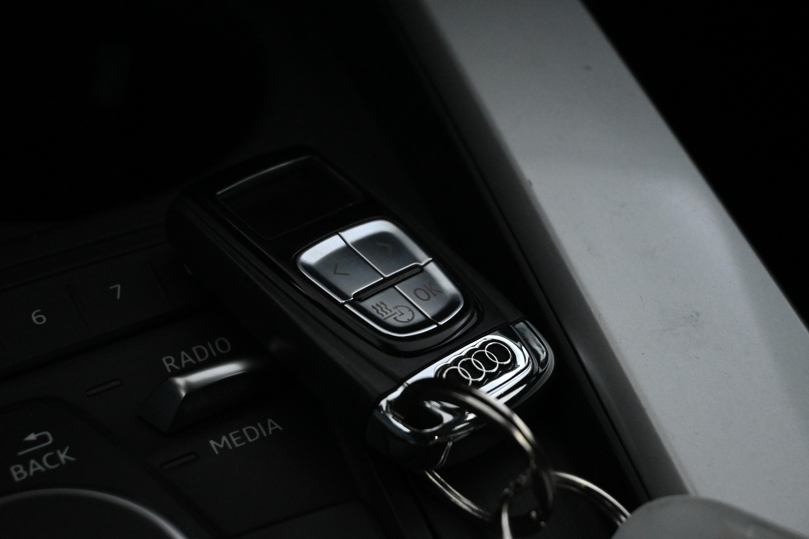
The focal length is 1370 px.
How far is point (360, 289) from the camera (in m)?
0.265
